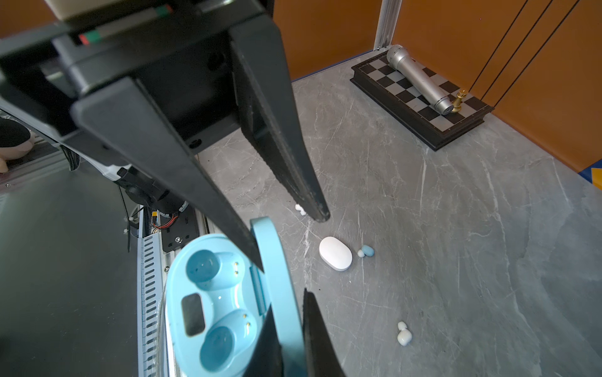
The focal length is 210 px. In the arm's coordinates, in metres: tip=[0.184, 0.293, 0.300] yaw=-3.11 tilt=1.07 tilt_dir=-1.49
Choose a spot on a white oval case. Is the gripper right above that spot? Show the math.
White oval case: pixel (335, 253)
Going straight down, the gripper lands at: (295, 304)
Offset right in the image ≈ 0.042 m
Offset up in the image ≈ 0.101 m
Image right, in the arm's axes = (cos(yaw), sin(yaw)) = (cos(-3.11), sin(-3.11)) = (-1.000, -0.032)
Image up, in the arm's axes = (-sin(yaw), cos(yaw)) = (0.032, -1.000)
Move = offset right · image right + offset up · image up = 0.042 · (-1.000, -0.032) + 0.101 · (0.032, -1.000) = (-0.039, -0.102) m
Target = tip + move = (0.184, 0.293) + (-0.039, -0.102) = (0.145, 0.191) m
Distance to move = √((-0.039)² + (-0.102)²) = 0.109 m
Lined up (within 0.02 m)? 0.109 ≥ 0.02, so no
